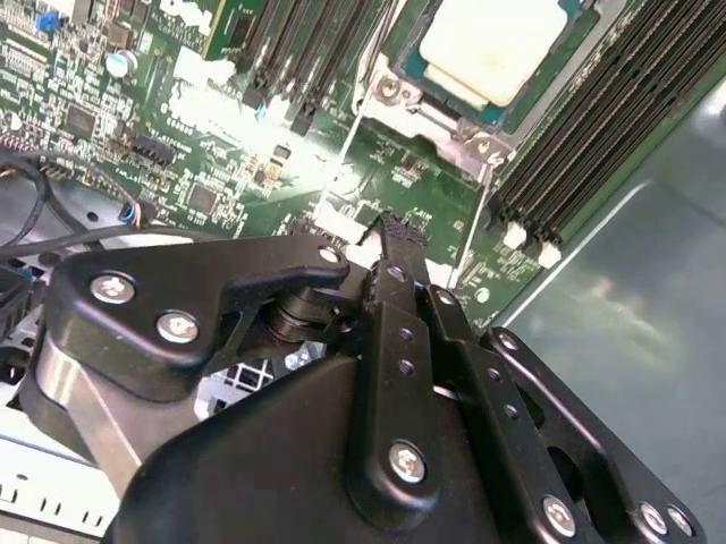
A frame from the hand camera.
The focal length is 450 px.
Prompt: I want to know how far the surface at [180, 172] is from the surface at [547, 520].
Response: 7.6 inches.

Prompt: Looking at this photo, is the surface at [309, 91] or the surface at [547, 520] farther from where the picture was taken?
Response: The surface at [309, 91].

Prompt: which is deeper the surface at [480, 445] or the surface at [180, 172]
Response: The surface at [180, 172].

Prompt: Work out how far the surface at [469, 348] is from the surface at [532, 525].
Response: 1.7 inches.

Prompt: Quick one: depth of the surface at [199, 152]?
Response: 7.8 inches.

